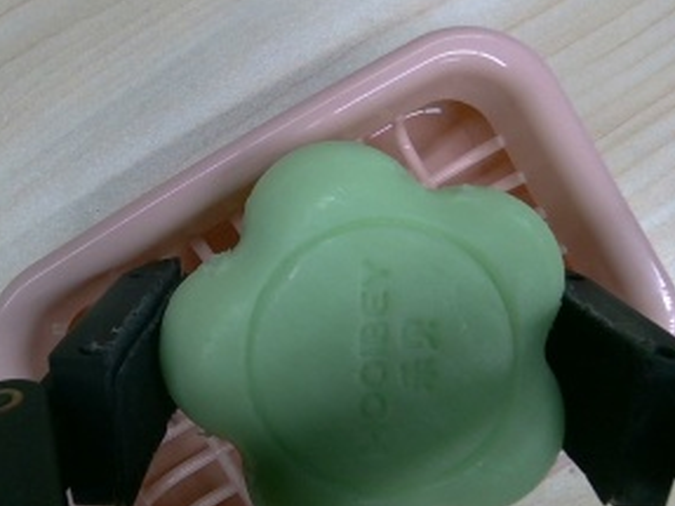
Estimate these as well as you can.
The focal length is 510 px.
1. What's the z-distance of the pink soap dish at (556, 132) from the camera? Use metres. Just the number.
0.100
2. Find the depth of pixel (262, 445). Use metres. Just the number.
0.071
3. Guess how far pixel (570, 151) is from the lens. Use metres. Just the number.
0.101
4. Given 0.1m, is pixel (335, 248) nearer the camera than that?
yes
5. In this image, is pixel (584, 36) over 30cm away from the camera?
no
